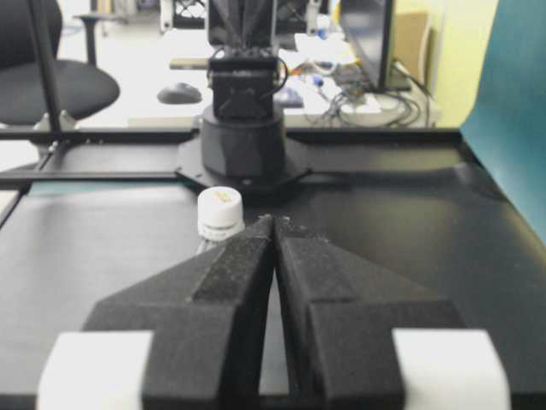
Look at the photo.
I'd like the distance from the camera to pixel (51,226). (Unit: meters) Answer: ~0.768 meters.
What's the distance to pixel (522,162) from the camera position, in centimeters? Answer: ~80.9 centimeters.
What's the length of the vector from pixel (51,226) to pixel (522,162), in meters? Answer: ~0.676 meters.
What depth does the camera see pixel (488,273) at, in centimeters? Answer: ~65.0 centimeters.
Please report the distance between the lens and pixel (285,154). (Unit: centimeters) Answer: ~91.3 centimeters.
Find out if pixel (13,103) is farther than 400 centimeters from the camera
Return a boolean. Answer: False
